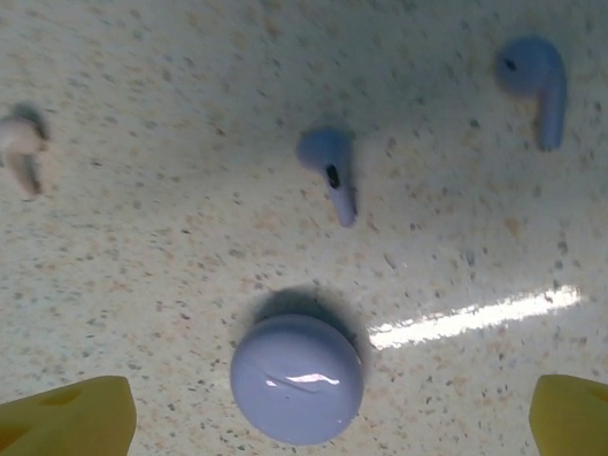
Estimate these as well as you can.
The real-world distance between point column 143, row 347 and point column 336, row 356 is approximately 8.9 centimeters.
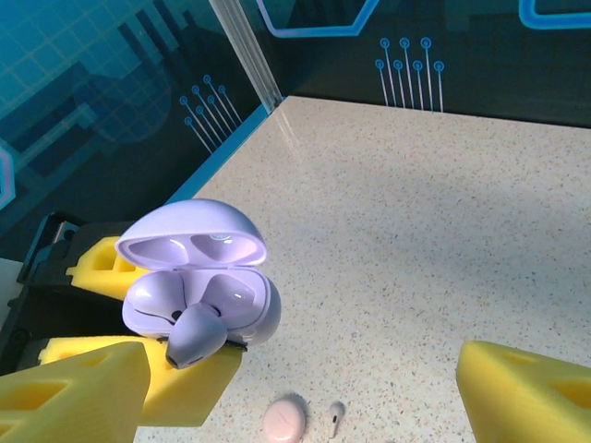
The real-world distance between point column 440, row 369 and point column 99, row 328 is approximately 35.3 centimeters.
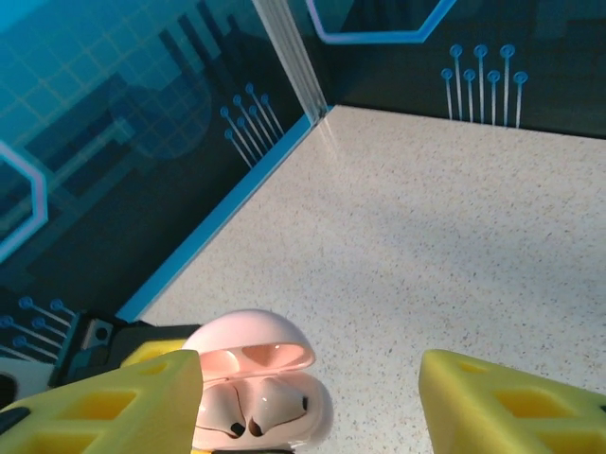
The real-world distance between point column 547, row 79 and point column 221, row 54 is approximately 52.8 centimeters.
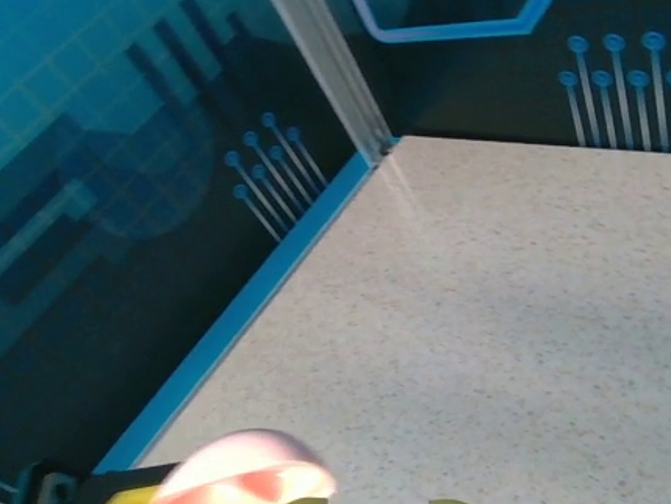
The real-world distance between point column 136, row 168 and point column 38, row 274 is approximately 15.6 centimeters.
